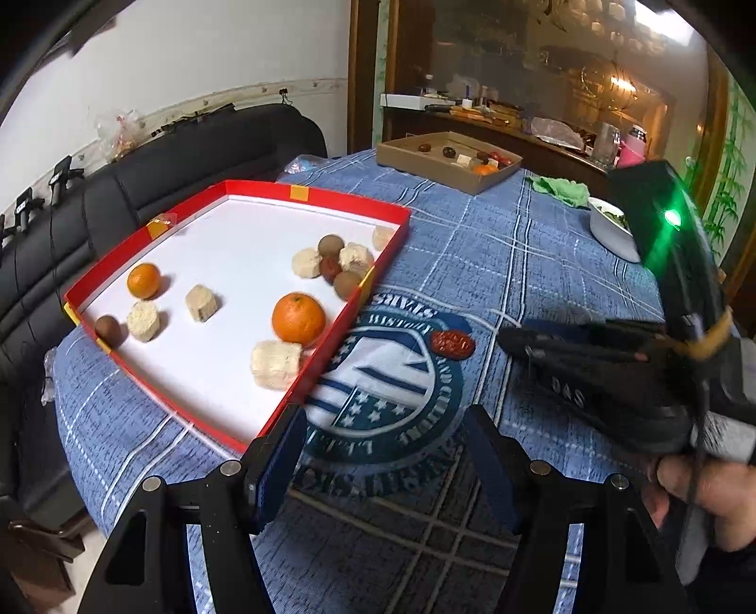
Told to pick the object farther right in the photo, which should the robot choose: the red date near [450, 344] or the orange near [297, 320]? the red date
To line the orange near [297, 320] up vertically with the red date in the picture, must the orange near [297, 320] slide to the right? yes
